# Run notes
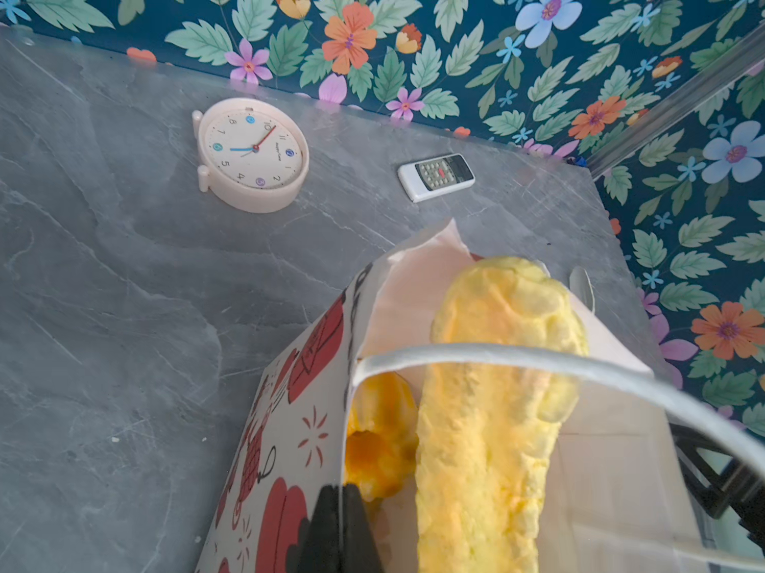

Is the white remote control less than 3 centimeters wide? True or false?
False.

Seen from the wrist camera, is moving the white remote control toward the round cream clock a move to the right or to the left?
left

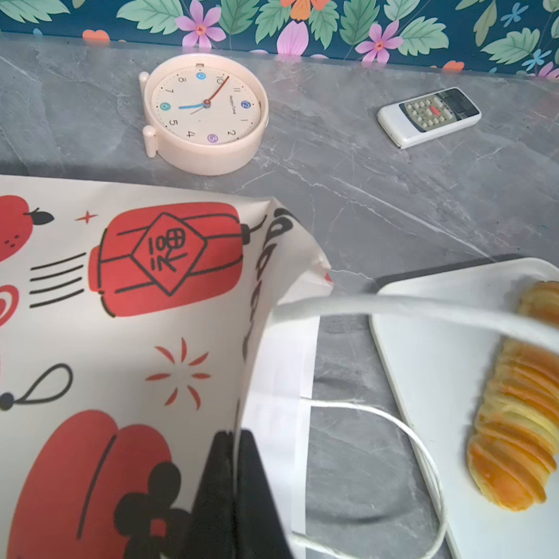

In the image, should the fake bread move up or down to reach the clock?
up

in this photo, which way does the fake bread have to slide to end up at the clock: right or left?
left

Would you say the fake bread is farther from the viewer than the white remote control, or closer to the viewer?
closer

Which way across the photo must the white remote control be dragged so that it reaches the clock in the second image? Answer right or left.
left

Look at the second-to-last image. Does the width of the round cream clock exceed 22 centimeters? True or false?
False.

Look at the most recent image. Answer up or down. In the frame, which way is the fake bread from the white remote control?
down

